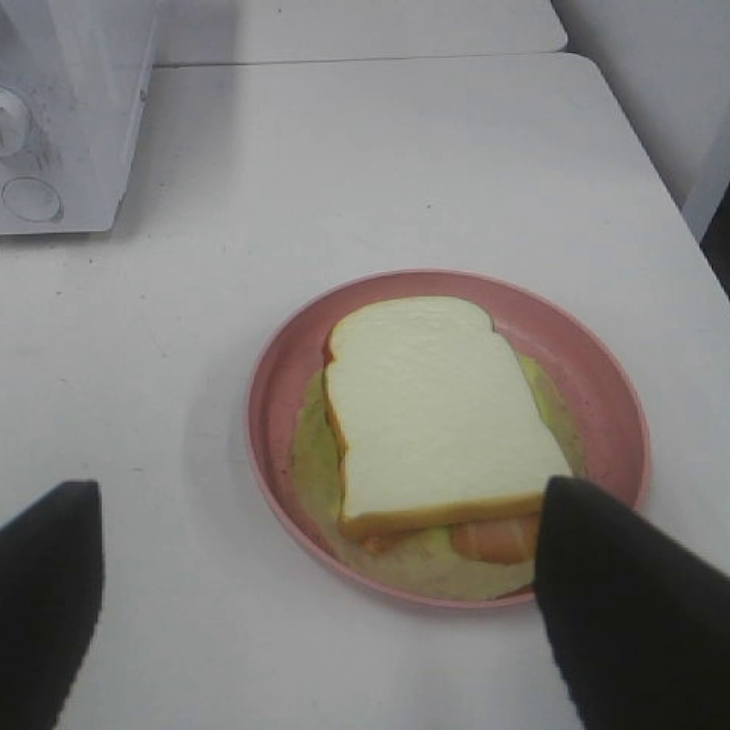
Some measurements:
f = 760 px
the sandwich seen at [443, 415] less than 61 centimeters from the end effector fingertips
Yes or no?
Yes
